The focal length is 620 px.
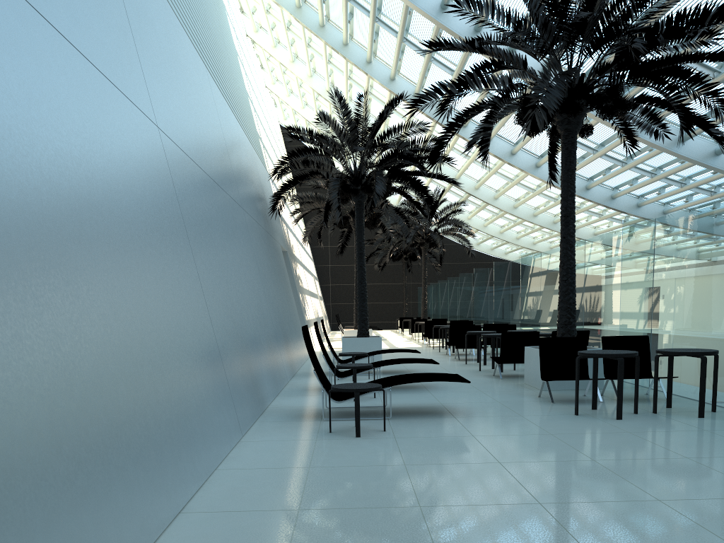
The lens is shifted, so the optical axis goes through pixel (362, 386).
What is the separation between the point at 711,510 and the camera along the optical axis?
3989 mm

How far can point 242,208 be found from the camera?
36.8ft

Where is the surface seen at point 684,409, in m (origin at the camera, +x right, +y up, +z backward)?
(4.09, -0.30, -7.80)

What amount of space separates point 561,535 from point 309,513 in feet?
5.22

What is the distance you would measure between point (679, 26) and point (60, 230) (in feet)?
29.6

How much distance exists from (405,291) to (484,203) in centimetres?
828

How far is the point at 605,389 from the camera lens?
9.77 meters

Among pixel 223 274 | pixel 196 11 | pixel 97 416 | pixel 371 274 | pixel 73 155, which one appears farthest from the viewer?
pixel 371 274

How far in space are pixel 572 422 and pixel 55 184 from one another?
5.73m

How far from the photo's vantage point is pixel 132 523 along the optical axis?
133 inches

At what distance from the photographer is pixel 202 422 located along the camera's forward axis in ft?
17.1

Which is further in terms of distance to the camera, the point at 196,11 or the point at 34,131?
the point at 196,11

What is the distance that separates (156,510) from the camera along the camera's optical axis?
3.76 metres

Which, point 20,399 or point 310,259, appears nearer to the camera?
point 20,399

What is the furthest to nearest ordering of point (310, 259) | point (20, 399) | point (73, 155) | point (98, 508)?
point (310, 259) > point (73, 155) > point (98, 508) > point (20, 399)

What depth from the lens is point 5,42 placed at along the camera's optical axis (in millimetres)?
3267

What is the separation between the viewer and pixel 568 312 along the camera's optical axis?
10116mm

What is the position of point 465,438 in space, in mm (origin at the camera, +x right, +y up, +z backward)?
(1070, -535, -6369)

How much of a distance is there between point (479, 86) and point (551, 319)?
628 cm

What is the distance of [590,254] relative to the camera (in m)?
12.1

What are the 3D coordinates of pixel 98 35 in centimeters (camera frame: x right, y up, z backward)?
(-212, 282, -497)

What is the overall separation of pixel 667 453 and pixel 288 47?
24747mm

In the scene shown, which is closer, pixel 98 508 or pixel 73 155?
pixel 98 508
